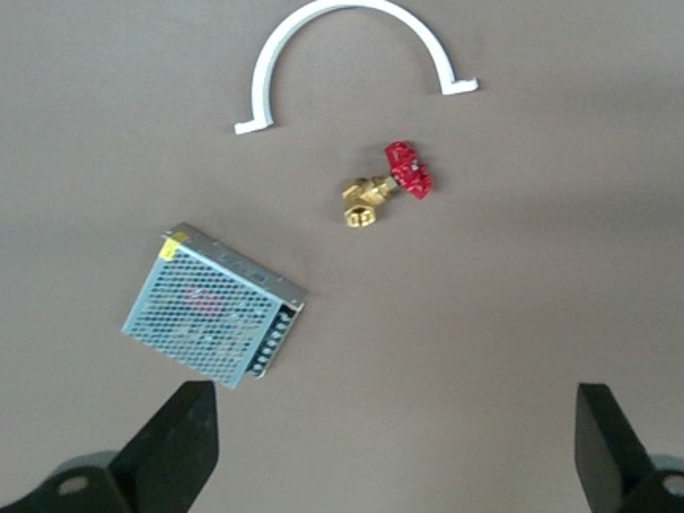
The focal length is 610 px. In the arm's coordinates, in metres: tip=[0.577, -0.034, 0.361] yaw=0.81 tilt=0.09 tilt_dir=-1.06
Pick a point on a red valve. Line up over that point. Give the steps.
Red valve: pixel (409, 172)
Where the gripper would land: (434, 183)
Error right in the image ≈ -0.018 m
Error up in the image ≈ 0.016 m
Image right, in the arm's axes = (cos(yaw), sin(yaw)) = (cos(0.81), sin(0.81)) = (0.689, 0.724)
Image up, in the arm's axes = (-sin(yaw), cos(yaw)) = (-0.724, 0.689)
Move = error right · image right + error up · image up = -0.018 · (0.689, 0.724) + 0.016 · (-0.724, 0.689) = (-0.024, -0.002) m
New position = tip + move = (0.577, -0.034) + (-0.024, -0.002) = (0.553, -0.036) m
Distance to move = √((-0.024)² + (-0.002)²) = 0.024 m
Lined up before moving (within 0.02 m)? 0.024 ≥ 0.02, so no
